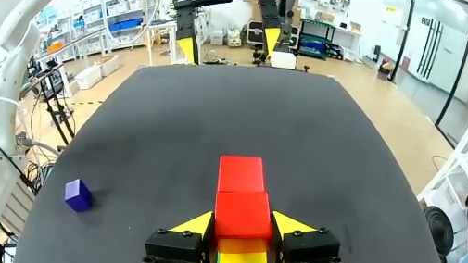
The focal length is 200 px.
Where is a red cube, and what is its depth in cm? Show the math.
Pixel: (242, 212)
Opposite edges: (215, 216), (270, 216)
Size in pixels = 270 - 215 = 55 px
Real size: about 2.8 cm
Distance from the camera = focal length * real size / size in pixels = 200 * 2.8 / 55 = 10.2 cm
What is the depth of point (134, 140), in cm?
30.4
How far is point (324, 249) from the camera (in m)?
0.07
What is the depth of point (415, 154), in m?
1.56
